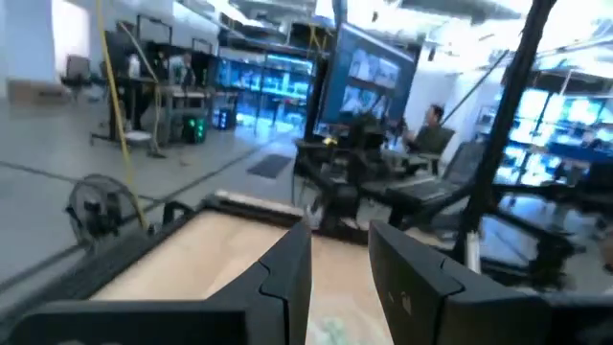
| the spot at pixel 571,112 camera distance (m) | 4.21 |
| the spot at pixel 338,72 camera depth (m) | 1.27 |
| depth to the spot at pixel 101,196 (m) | 1.60 |
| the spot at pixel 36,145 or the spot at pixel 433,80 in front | spot at pixel 36,145 |
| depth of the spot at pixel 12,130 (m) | 3.82 |
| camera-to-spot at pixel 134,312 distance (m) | 0.03 |
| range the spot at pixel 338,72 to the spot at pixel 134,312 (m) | 1.32 |
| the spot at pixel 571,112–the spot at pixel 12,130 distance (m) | 7.30 |
